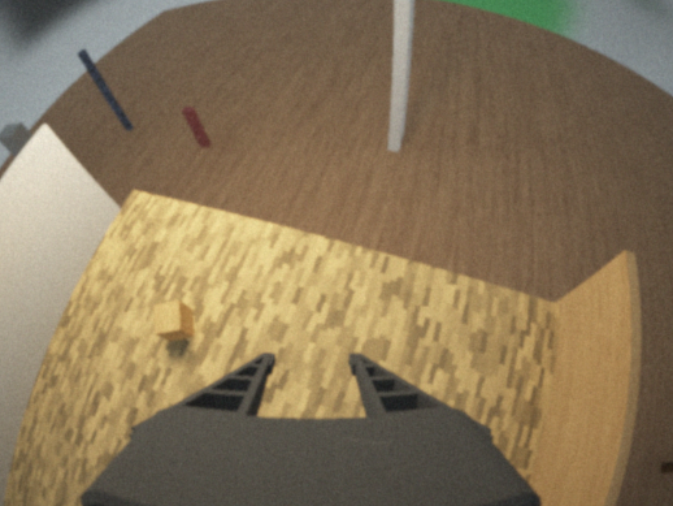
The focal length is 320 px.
What distance separates the block at <173, 320> from the camera? Reply in plain English. Measured from the camera, the block at <173, 320> is 41.4 centimeters away.
Where along the depth axis is the spot at <142, 397>, counting from the camera? Reply in plain English. The estimated depth of the spot at <142, 397> from the camera is 40.1 centimeters.
ok so the spot at <413, 285> and the spot at <655, 198>, which one is further away from the camera in this shot
Reply in plain English. Between the spot at <413, 285> and the spot at <655, 198>, the one lying at greater depth is the spot at <655, 198>.
Which object has the greater depth, the spot at <359, 207> or the spot at <565, 354>? Reply in plain English. Out of the spot at <359, 207> and the spot at <565, 354>, the one further from the camera is the spot at <359, 207>.
Can you tell how far the spot at <482, 285> is from the camera? Reply in plain English. The camera sees the spot at <482, 285> at a depth of 46.5 centimeters.
Does the spot at <283, 242> sit beyond the 41 centimeters mark from the camera? Yes.
Checking: how far is the spot at <359, 207> from the block at <173, 320>? Reply in plain English. The segment joining the spot at <359, 207> and the block at <173, 320> has a length of 120.6 centimeters.
